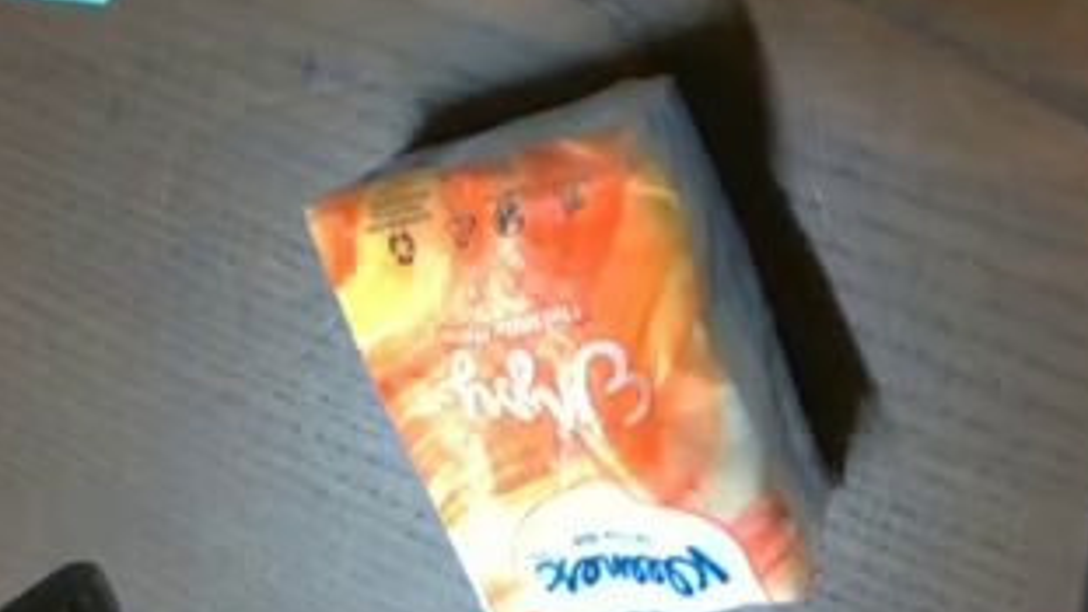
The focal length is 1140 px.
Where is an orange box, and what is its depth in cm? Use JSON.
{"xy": [547, 281], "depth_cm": 14.6}
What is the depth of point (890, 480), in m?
0.174
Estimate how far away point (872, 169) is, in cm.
16.1
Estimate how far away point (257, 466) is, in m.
0.209
